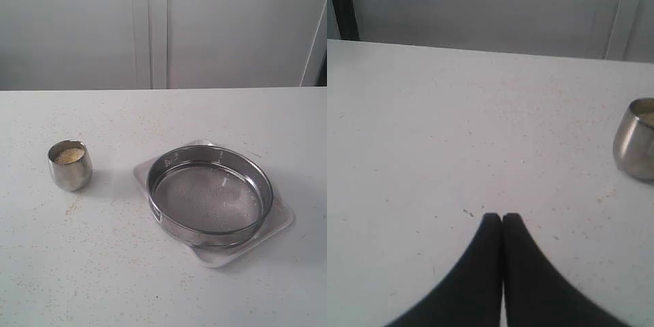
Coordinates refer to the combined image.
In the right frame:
How much more forward travel do the fingers need to be level with the cup at pixel (652, 139)?
Answer: Approx. 23.4 centimeters.
What lateral offset do the fingertips have to make up to be aligned with the cup at pixel (652, 139)?
Answer: Right: 16.2 centimeters.
